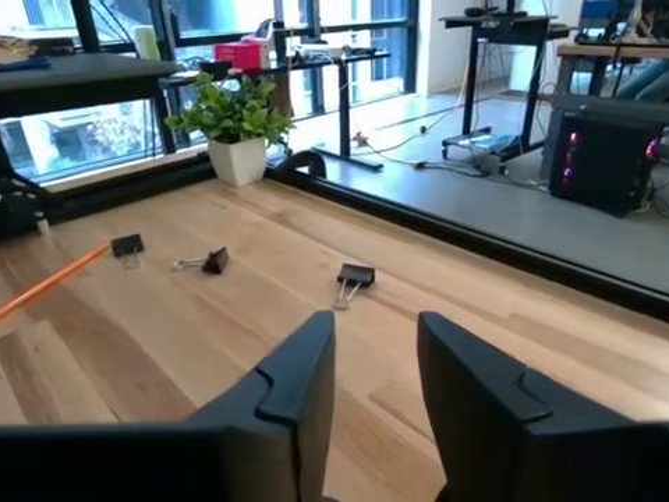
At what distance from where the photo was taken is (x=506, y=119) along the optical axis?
414.7 cm

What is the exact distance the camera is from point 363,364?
0.346m

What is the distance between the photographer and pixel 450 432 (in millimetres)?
83

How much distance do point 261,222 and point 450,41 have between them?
5.751 meters

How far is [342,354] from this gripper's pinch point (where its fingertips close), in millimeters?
256

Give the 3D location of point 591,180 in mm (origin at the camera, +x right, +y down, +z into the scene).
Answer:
(1586, -434, 2766)

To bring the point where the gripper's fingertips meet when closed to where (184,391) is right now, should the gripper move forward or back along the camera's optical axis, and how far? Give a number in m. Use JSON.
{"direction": "forward", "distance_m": 0.218}

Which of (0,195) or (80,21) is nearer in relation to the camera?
(0,195)

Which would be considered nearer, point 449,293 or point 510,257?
point 449,293

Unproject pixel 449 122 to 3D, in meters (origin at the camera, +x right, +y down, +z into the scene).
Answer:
(1.168, -1.309, 4.589)

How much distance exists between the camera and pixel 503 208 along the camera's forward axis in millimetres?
2810

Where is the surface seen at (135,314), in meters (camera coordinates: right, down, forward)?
(-0.181, 0.058, 0.413)

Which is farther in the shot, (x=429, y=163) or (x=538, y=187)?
(x=429, y=163)

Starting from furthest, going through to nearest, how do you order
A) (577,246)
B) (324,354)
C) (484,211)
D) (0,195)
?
(484,211) → (577,246) → (0,195) → (324,354)

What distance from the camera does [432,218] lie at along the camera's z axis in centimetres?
54.0

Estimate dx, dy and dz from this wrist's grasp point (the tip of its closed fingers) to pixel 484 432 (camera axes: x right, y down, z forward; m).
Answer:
(0.011, 0.009, -0.041)

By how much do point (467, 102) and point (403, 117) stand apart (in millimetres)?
1089

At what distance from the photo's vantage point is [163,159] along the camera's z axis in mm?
804

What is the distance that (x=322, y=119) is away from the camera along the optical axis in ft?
15.039

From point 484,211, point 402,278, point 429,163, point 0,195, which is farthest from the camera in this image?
point 429,163

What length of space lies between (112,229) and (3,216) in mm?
123

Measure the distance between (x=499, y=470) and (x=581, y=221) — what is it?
2910 mm

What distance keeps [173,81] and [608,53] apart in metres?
2.666

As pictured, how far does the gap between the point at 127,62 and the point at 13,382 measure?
2.931 ft

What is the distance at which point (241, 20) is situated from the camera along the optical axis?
4267mm

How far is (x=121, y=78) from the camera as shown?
0.911 meters

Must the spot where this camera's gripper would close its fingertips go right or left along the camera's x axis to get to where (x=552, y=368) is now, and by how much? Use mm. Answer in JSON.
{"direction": "right", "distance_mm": 152}
